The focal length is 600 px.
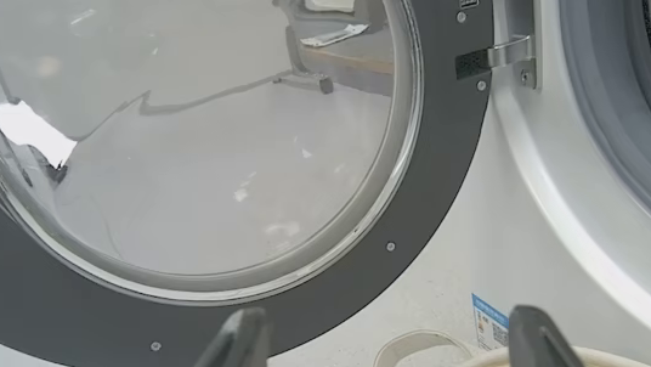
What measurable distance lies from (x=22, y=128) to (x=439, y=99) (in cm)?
28.0

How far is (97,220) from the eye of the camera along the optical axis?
403 mm

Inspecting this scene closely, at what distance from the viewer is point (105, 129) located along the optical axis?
0.389 m

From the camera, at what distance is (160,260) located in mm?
420

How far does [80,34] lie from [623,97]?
0.373 m

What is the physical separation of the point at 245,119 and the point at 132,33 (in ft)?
0.275

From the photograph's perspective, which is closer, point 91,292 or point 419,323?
point 91,292

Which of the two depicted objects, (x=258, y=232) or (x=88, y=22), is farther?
(x=258, y=232)

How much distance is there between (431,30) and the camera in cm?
43.3

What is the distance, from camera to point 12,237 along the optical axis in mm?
400

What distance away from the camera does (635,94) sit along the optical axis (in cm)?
44.5

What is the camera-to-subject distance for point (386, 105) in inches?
17.05

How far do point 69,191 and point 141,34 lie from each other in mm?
107

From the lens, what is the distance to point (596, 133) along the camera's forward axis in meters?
0.449

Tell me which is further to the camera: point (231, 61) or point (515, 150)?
point (515, 150)

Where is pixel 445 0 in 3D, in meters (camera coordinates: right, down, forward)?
(0.085, -0.129, 0.432)

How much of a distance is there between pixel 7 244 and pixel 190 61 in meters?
0.166

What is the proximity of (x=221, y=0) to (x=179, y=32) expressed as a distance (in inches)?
1.26

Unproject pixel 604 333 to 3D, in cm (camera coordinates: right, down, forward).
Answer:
(24.3, 13.1, 49.4)

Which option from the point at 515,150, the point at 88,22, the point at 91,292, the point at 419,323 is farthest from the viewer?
the point at 419,323

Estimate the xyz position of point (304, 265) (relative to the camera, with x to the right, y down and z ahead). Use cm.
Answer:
(-1.6, 5.9, 43.2)

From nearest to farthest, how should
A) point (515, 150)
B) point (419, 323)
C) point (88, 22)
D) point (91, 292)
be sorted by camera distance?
point (88, 22) < point (91, 292) < point (515, 150) < point (419, 323)

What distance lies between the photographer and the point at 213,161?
16.28 inches
